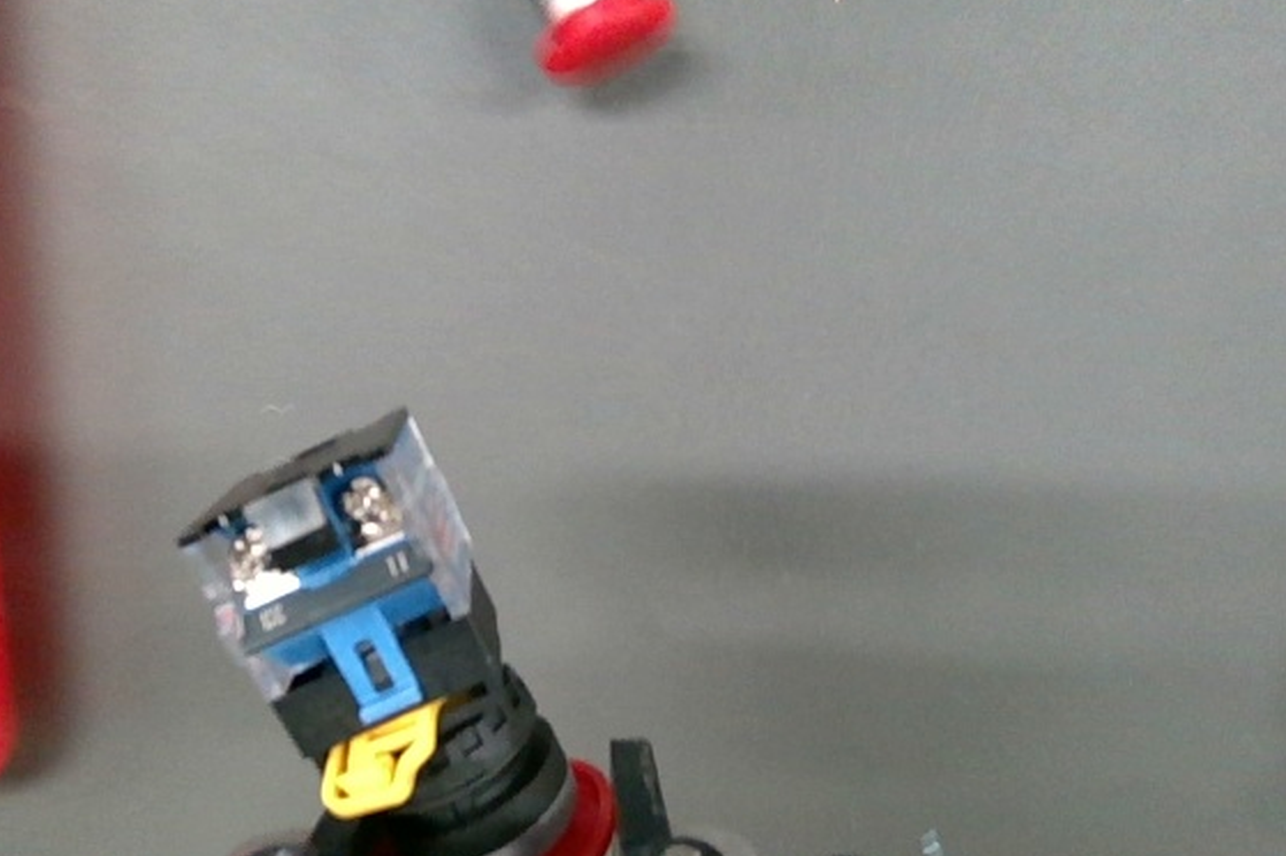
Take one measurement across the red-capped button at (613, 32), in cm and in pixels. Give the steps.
True size ≈ 3.7 cm
Endpoints: (545, 70), (673, 0)
Size in pixels = √((673 − 545)² + (70 − 0)²) = 146 px
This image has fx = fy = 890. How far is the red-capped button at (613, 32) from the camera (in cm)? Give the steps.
Depth = focal length × true size / size in pixels = 890 × 3.7 / 146 = 22.6 cm
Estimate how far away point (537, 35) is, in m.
0.26
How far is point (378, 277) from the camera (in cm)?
28.3
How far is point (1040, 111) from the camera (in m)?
0.26
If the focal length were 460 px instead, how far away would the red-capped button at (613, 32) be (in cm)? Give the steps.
Depth = focal length × true size / size in pixels = 460 × 3.7 / 146 = 11.7 cm
